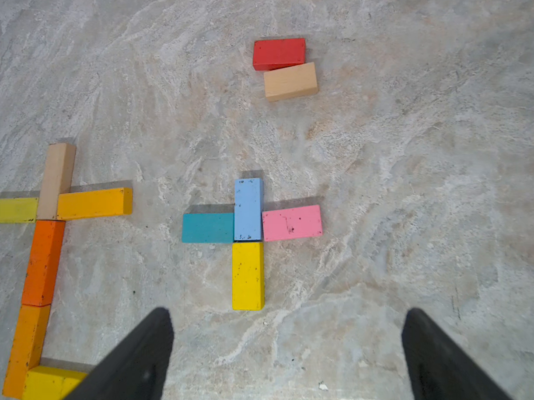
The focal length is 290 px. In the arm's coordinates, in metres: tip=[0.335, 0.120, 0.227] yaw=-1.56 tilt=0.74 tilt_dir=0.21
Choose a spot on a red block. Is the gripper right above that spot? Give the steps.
Red block: at (278, 53)
Spot straight below the gripper: (329, 268)
Offset right in the picture ≈ -0.053 m
Offset up in the picture ≈ 0.221 m
Picture right, in the arm's axes = (cos(yaw), sin(yaw)) = (cos(-1.56), sin(-1.56)) = (0.011, -1.000)
Picture up, in the arm's axes = (-sin(yaw), cos(yaw)) = (1.000, 0.011)
Move = offset right · picture right + offset up · picture up = -0.053 · (0.011, -1.000) + 0.221 · (1.000, 0.011) = (0.220, 0.055) m
Goal = tip + move = (0.335, 0.120) + (0.220, 0.055) = (0.555, 0.175) m
Length of the move = √(0.220² + 0.055²) = 0.227 m
Lined up (within 0.02 m)? 0.227 ≥ 0.02, so no
